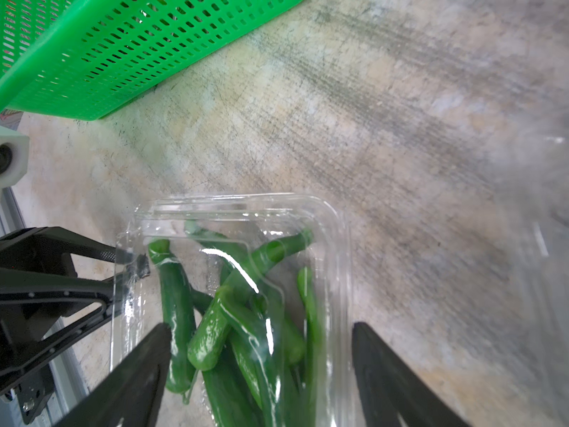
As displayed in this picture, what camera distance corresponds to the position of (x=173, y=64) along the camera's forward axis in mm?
189

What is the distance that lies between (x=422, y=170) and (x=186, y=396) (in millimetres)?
225

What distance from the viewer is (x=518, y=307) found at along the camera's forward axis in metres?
0.126

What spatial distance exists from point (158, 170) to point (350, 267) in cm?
18.6

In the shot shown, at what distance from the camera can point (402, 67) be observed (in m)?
0.147

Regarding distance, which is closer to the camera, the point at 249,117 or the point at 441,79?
the point at 441,79

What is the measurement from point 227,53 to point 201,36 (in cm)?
3.0

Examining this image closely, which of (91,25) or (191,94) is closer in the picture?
(91,25)

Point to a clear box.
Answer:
(241, 201)

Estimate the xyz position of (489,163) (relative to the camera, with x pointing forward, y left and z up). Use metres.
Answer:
(0.132, -0.103, 0.024)

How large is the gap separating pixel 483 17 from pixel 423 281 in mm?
134

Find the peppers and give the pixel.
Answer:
[218,316]

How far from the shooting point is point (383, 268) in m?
0.146

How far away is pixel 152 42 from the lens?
6.24 inches

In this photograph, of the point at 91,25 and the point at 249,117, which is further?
the point at 249,117

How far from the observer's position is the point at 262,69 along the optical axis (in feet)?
0.594

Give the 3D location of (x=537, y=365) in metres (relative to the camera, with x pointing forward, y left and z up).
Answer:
(0.123, -0.113, -0.064)

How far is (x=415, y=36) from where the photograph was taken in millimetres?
146

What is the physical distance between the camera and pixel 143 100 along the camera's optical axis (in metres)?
0.232
